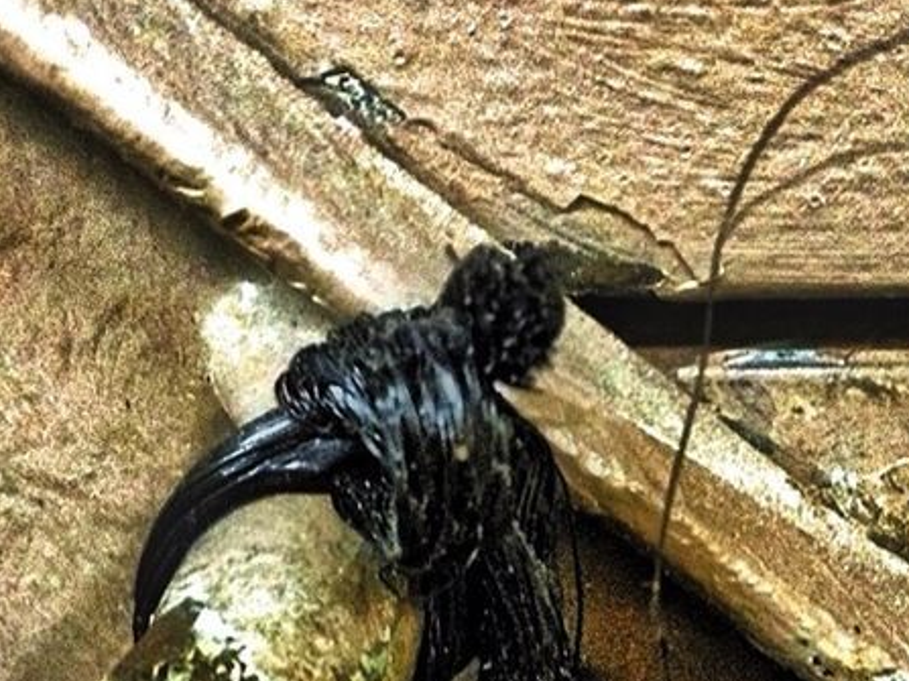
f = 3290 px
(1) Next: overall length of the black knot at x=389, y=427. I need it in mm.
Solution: I'd put the black knot at x=389, y=427 at 48 millimeters.
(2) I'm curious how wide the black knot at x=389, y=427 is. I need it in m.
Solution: Probably around 0.025 meters.
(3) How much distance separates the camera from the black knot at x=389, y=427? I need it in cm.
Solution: 30.3 centimeters, roughly.
